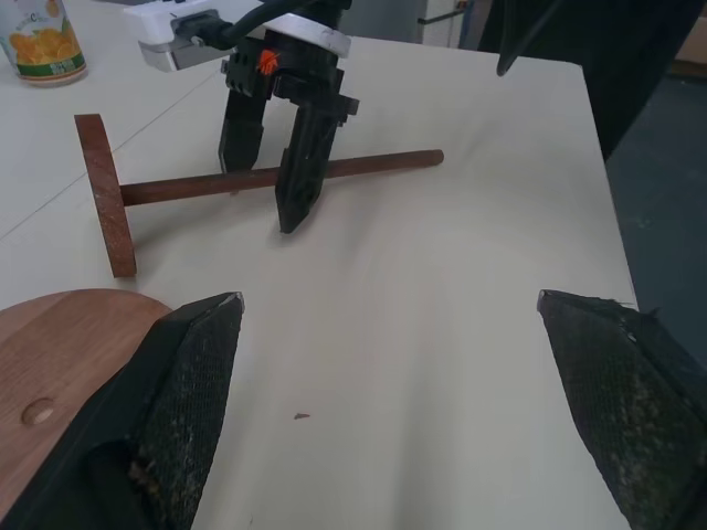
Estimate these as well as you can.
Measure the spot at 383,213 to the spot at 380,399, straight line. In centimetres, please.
14.1cm

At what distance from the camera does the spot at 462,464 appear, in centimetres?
18.2cm

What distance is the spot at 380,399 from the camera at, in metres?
0.203m

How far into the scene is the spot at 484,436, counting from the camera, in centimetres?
19.1cm

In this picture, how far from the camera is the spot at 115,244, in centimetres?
21.6cm

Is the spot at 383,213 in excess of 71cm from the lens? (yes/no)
no

